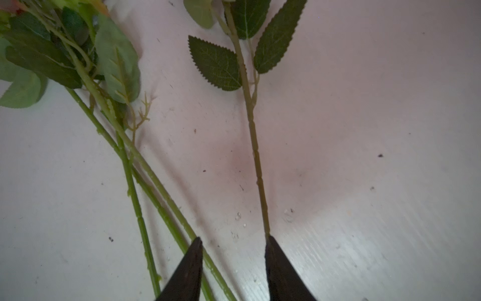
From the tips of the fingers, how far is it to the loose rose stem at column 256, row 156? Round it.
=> About 6 centimeters from the loose rose stem at column 256, row 156.
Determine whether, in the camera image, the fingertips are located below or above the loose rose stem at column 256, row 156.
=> The fingertips appear below the loose rose stem at column 256, row 156 in the camera image.
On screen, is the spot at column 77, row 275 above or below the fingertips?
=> The spot at column 77, row 275 appears below the fingertips in the photo.
